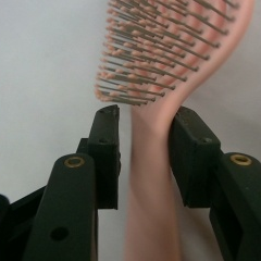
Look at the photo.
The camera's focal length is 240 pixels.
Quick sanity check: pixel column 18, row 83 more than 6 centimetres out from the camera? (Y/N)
Y
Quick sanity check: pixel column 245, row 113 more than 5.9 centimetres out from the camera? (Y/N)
Y
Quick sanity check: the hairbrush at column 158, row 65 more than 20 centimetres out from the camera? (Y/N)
N
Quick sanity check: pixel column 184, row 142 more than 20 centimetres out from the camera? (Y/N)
N
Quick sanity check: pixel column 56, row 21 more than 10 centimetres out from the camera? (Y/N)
Y
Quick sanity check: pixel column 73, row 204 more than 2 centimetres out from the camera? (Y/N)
Y
